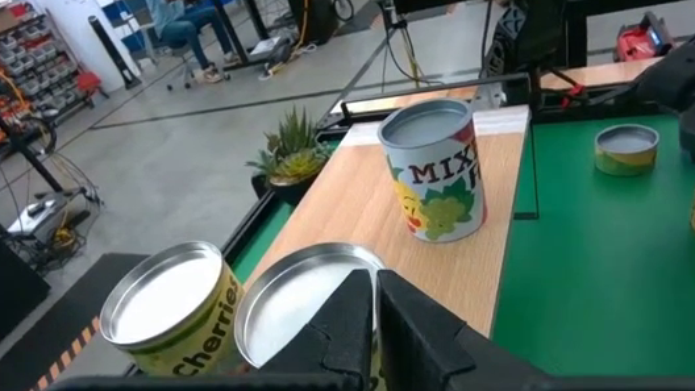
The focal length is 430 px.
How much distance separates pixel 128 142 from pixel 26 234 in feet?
4.84

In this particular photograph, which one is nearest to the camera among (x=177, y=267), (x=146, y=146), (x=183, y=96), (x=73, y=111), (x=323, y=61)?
(x=177, y=267)

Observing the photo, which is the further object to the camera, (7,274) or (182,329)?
(7,274)

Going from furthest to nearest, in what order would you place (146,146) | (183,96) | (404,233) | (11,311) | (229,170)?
(183,96), (146,146), (229,170), (11,311), (404,233)

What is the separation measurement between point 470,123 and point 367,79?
3101 mm

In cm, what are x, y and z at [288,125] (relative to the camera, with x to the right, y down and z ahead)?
(-9.2, -10.9, 67.4)

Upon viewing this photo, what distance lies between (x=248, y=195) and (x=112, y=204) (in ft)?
3.74

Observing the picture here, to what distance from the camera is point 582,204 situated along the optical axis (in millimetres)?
499

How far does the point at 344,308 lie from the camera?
0.262 ft

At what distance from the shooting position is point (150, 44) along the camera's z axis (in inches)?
200.57

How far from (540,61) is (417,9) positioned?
0.53 metres

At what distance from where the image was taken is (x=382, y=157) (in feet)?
1.42

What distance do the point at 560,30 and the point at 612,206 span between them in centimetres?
24.3

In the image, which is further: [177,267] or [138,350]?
[177,267]

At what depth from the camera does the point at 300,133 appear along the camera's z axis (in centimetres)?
66.2

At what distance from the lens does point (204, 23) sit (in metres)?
4.23

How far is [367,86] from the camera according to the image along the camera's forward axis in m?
3.17

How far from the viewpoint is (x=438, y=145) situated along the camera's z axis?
26.4 centimetres

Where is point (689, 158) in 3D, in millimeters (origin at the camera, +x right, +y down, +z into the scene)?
(398, -43, 507)

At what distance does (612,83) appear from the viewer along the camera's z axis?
640 mm

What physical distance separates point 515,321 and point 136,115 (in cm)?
471.1

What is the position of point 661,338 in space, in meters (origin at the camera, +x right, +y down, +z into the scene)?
(0.259, 0.119, 0.352)
